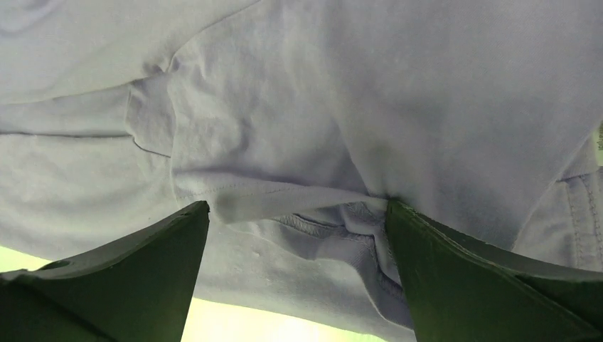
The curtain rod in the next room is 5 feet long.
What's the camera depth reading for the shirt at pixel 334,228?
The shirt at pixel 334,228 lies at roughly 15.8 centimeters from the camera.
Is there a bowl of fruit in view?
No, there isn't.
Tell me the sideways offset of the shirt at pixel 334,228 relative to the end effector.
Relative to the jaws, the side-to-side position of the shirt at pixel 334,228 is 1.9 centimeters right.
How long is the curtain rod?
5 feet
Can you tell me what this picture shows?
A crumpled piece of greyish fabric with visible seams lies on a pale surface, with two dark gripper fingers reaching in from the bottom.
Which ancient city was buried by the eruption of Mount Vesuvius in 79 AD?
Pompeii was buried by the eruption of Mount Vesuvius in 79 AD.
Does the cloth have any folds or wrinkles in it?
Yes, it does.
